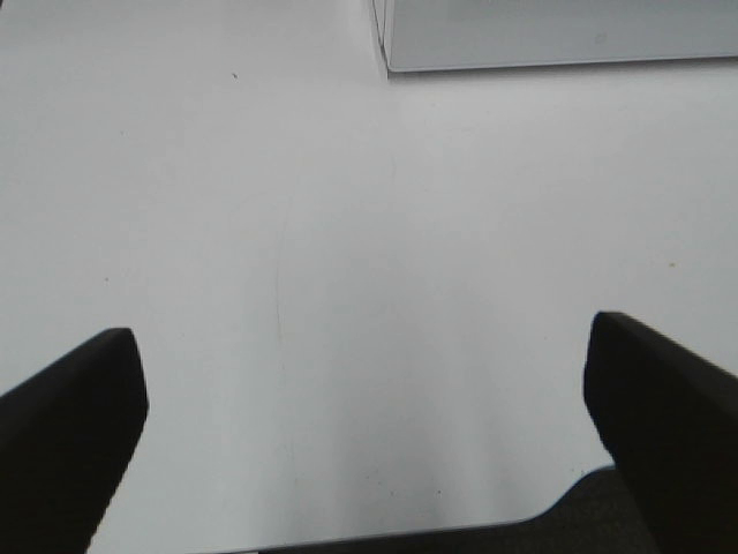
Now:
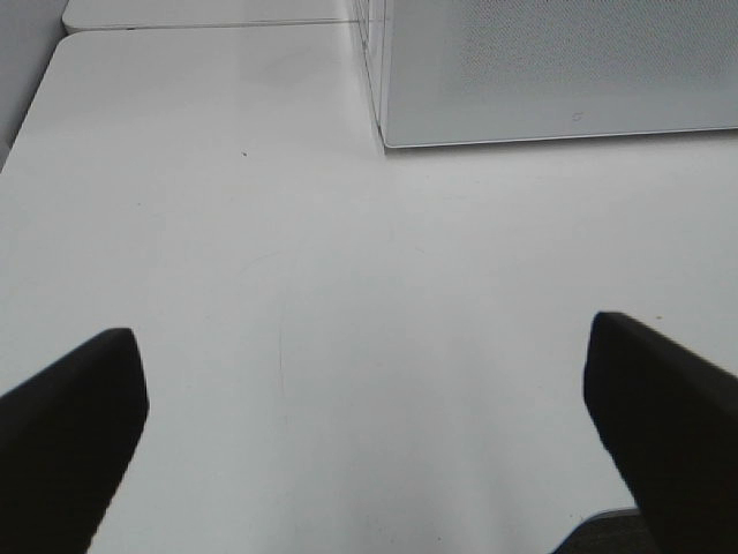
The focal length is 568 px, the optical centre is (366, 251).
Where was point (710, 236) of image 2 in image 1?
[735, 175]
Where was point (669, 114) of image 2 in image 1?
[701, 38]
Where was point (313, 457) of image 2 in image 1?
[310, 408]
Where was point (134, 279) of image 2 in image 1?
[118, 217]
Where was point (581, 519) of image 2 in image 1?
[583, 474]
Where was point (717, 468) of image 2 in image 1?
on the gripper
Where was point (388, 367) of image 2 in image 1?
[388, 315]
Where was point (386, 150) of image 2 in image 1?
[390, 74]
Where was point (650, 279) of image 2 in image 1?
[668, 223]
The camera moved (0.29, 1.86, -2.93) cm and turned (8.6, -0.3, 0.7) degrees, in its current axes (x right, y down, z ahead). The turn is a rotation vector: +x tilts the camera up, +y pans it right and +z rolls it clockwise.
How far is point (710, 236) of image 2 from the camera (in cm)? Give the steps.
In image 1: (735, 175)
Lens distortion: small
Corrected for the turn = (735, 175) rotated by (-8.6, 0.3, -0.7) degrees = (735, 256)
Disparity in x = 735 - 710 = 25 px
Pixels from centre = 735 - 366 = 369 px
Depth = (focal length * move right - pixels from centre * move ahead) / disparity = (568 * 0.29 - 369 * (-2.93)) / 25 = (164.72 - (-1081.17)) / 25 = 1245.89 / 25 = 49.8 cm
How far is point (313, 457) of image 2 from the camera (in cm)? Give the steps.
In image 1: (310, 408)
Lens distortion: small
Corrected for the turn = (310, 408) rotated by (-8.6, 0.3, -0.7) degrees = (313, 505)
Disparity in y = 505 - 457 = 48 px
Pixels from centre = 505 - 251 = 254 px
Depth = (focal length * move down - pixels from centre * move ahead) / disparity = (568 * 1.86 - 254 * (-2.93)) / 48 = (1056.48 - (-744.22)) / 48 = 1800.7 / 48 = 37.5 cm
